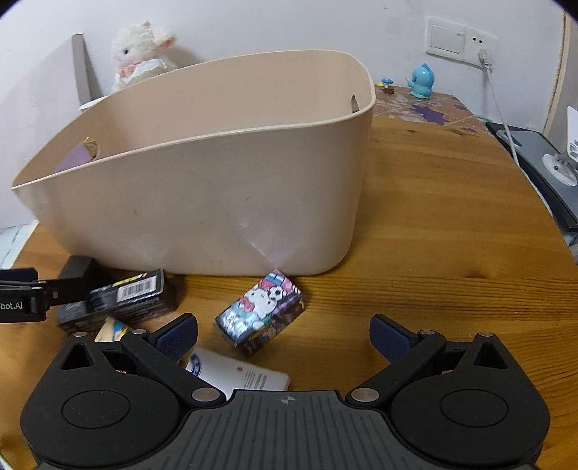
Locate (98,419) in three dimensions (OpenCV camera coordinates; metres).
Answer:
(-0.041, 0.036, 0.040)

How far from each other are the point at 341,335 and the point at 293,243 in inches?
2.57

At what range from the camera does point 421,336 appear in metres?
0.089

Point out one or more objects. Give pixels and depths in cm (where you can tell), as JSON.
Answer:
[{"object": "wall socket", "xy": [459, 39]}, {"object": "beige plastic bin", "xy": [202, 202], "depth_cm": 12.6}, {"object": "white tube", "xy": [238, 374], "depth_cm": 14.0}, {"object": "shiny cartoon-print box", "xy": [261, 312], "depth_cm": 15.2}, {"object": "wooden table", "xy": [433, 235], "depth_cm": 20.4}, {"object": "small blue figurine", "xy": [422, 81], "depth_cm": 37.9}]

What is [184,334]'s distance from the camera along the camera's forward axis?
0.112 meters

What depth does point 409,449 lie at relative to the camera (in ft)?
0.128

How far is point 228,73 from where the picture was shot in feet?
0.784

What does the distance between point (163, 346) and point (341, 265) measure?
0.455ft

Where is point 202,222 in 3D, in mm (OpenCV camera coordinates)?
(-45, -17, 139)

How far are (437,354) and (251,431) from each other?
64mm

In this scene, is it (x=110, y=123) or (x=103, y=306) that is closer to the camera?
(x=103, y=306)

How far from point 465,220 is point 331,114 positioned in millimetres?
171

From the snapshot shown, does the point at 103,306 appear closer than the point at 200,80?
Yes

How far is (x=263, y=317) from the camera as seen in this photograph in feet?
0.494

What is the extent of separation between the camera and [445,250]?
0.636ft

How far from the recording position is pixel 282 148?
0.100 metres

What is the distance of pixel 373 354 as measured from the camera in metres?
0.153

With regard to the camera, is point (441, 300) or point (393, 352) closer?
point (393, 352)
